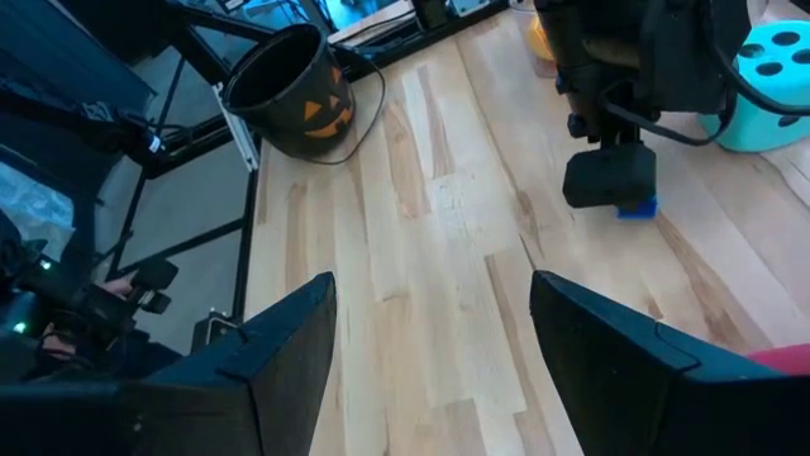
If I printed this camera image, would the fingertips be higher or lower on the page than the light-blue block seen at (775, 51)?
lower
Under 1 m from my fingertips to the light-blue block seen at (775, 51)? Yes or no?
yes
